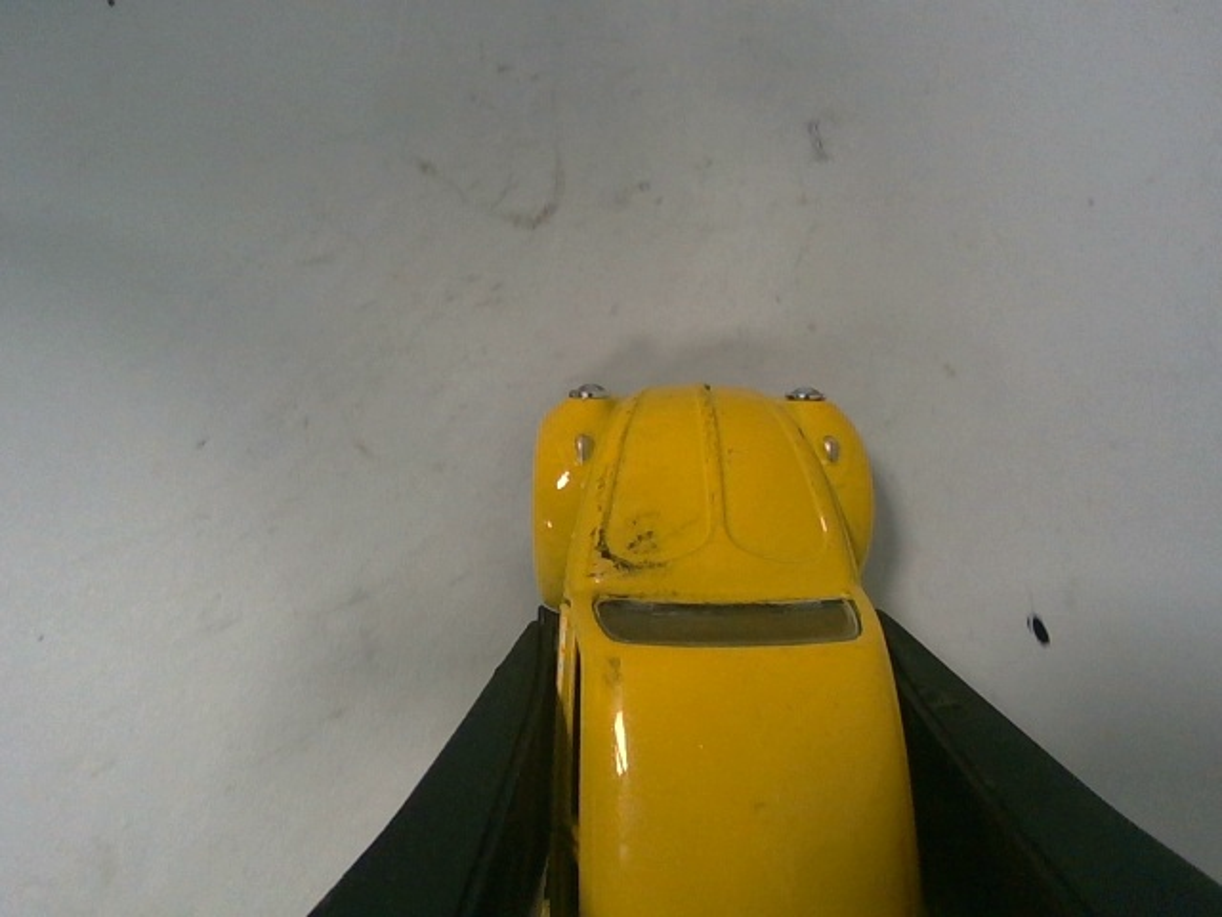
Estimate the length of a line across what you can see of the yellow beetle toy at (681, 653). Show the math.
True span ≈ 3.6 cm
Opposite edges: (558, 658), (884, 645)
Apparent span = √((884 - 558)² + (658 - 645)²) = 326 px
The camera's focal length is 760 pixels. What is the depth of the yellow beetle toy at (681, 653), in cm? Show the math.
Distance from the camera = focal length × true span / apparent span = 760 × 3.6 / 326 = 8.4 cm
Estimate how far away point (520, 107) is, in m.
0.143
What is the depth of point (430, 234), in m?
0.134
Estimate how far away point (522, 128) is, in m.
0.142
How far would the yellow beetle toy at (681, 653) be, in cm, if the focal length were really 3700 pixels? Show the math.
Distance from the camera = focal length × true span / apparent span = 3700 × 3.6 / 326 = 40.9 cm
